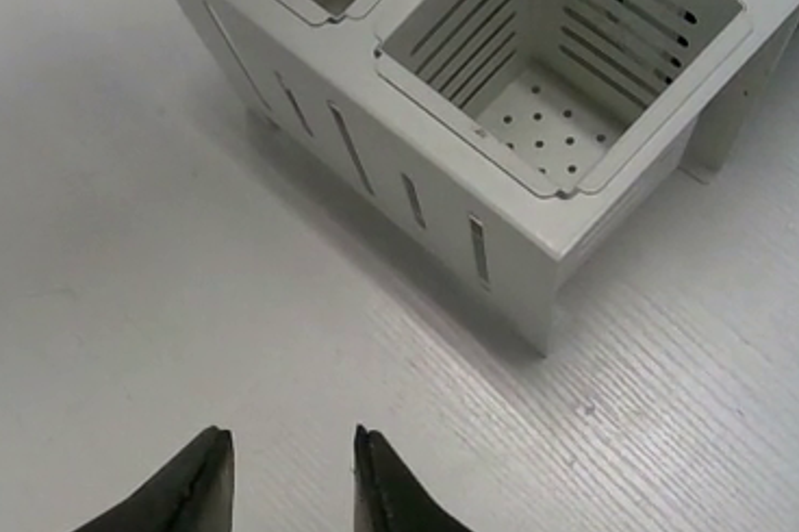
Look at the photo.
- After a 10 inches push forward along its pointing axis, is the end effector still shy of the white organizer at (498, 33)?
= No
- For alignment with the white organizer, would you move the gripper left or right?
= right
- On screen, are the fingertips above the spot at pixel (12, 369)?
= No
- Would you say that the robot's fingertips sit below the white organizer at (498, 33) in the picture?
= Yes
